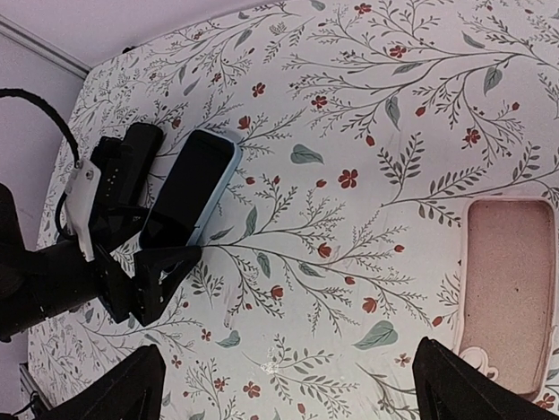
Q: Tell me if the spot at pixel [132, 283] is nearer to the camera than 50 cm.
A: Yep.
Q: Any idea how far the spot at pixel [137, 211] is from the spot at pixel [393, 245]? Use a full sentence.
A: Taking depth into account, the spot at pixel [137, 211] and the spot at pixel [393, 245] are 25.6 cm apart.
Q: Say which is nearer to the lens: the spot at pixel [293, 194] or the spot at pixel [393, 245]. Use a full sentence.
A: Out of the spot at pixel [293, 194] and the spot at pixel [393, 245], closest to the camera is the spot at pixel [393, 245].
Q: Find the depth of the spot at pixel [129, 412]. Use a full sentence.
A: From where the picture was taken, the spot at pixel [129, 412] is about 7.7 cm away.
Q: camera distance: the spot at pixel [146, 401] less than the spot at pixel [137, 211]?
A: Yep.
Q: how far away is the spot at pixel [293, 194] from the spot at pixel [132, 283]
Use a full sentence.
A: The distance from the spot at pixel [132, 283] to the spot at pixel [293, 194] is 15.7 cm.
